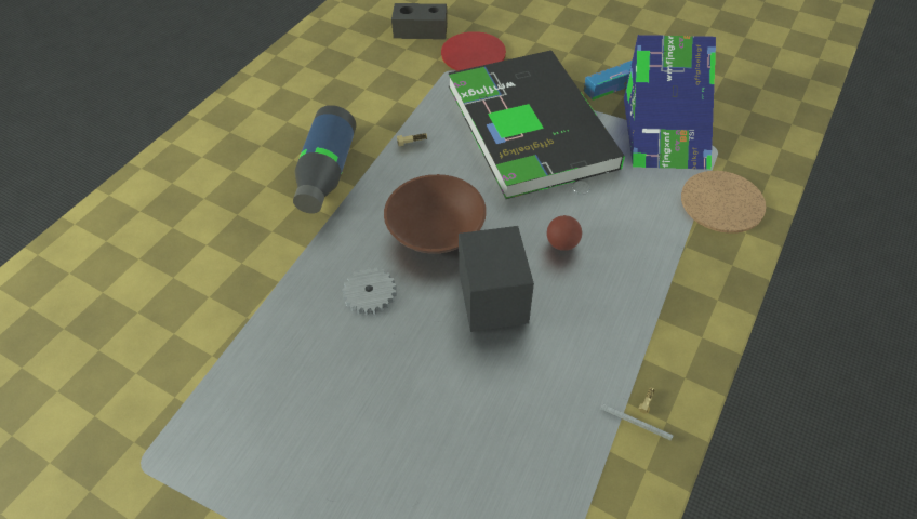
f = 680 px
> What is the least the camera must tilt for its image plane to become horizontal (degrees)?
38°
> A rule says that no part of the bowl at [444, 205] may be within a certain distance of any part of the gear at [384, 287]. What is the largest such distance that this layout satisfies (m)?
0.031 meters
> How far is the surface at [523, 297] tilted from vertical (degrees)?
0°
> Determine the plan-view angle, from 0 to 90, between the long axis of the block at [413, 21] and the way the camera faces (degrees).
86°
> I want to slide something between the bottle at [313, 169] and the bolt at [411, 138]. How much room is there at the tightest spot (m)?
0.048 meters
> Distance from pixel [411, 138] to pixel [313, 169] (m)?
0.132 meters
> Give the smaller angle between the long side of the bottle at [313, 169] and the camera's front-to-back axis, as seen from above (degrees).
8°
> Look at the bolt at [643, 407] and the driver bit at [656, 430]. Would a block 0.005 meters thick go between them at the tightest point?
Yep
